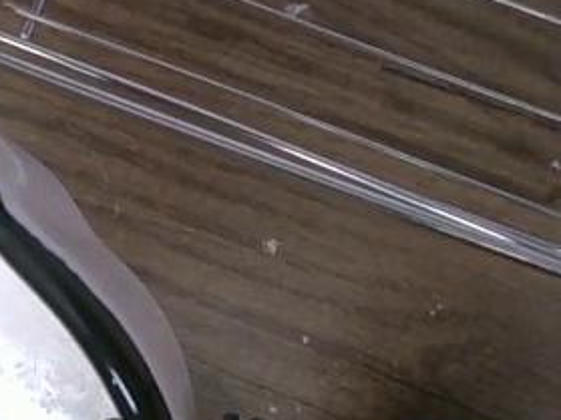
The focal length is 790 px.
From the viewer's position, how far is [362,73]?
0.289 metres

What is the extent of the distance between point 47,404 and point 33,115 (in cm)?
19.2

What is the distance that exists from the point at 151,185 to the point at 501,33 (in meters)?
0.137

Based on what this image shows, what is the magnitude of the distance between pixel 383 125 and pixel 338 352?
83 mm

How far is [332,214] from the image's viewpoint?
0.287 meters

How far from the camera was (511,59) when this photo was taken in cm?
29.3

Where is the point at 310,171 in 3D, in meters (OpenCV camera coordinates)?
(0.010, -0.014, 0.287)

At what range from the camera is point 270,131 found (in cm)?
28.6

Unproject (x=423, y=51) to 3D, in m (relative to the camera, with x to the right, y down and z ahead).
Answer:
(0.051, -0.058, 0.291)

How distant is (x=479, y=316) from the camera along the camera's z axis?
29.1 cm

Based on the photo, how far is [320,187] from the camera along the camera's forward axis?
11.31 inches

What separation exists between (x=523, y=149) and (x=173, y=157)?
12.5 cm

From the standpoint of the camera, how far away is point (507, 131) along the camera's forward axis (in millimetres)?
292

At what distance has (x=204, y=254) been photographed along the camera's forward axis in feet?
0.931

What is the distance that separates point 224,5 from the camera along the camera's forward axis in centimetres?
28.6

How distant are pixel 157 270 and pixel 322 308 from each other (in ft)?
0.199

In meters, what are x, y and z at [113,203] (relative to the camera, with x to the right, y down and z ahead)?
(-0.061, -0.002, 0.282)
